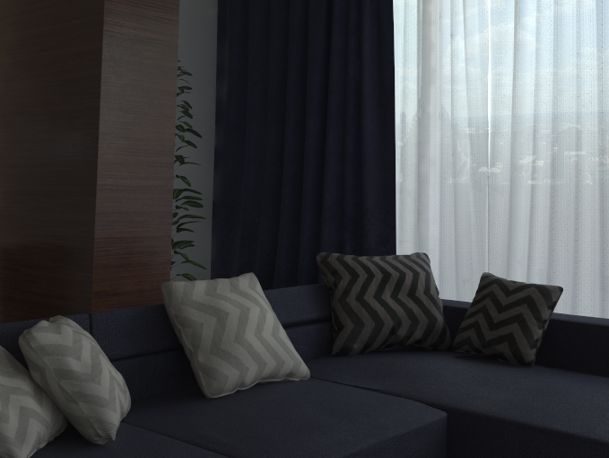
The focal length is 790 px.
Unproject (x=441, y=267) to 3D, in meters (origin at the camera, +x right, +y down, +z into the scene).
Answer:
(0.78, 0.22, 4.54)

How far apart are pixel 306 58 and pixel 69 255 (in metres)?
2.06

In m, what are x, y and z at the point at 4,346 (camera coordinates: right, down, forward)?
(-0.92, 0.35, 2.57)

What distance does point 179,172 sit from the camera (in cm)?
555

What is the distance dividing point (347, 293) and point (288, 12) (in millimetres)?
2423

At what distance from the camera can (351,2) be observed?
4.85m

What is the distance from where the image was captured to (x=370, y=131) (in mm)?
4787

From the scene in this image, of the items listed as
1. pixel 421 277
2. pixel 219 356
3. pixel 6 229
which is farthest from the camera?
pixel 6 229

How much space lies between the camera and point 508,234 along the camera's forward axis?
4.22 meters

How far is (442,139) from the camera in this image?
14.8 feet

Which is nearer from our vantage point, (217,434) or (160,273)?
(217,434)

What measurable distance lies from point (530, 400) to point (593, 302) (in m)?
1.40

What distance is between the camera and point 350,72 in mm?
4872

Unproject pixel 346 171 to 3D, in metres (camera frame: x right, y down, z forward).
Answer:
(0.26, -0.36, 4.91)

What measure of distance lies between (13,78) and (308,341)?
226cm

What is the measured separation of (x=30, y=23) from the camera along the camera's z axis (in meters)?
4.29

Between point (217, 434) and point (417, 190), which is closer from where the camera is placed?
point (217, 434)

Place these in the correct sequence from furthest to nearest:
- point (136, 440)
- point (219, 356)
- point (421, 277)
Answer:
point (421, 277)
point (219, 356)
point (136, 440)

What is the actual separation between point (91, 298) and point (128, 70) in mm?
1118

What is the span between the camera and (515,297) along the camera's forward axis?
136 inches

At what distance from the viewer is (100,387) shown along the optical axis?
93.9 inches

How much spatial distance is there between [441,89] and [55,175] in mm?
2158

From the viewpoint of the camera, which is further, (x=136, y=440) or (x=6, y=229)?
(x=6, y=229)
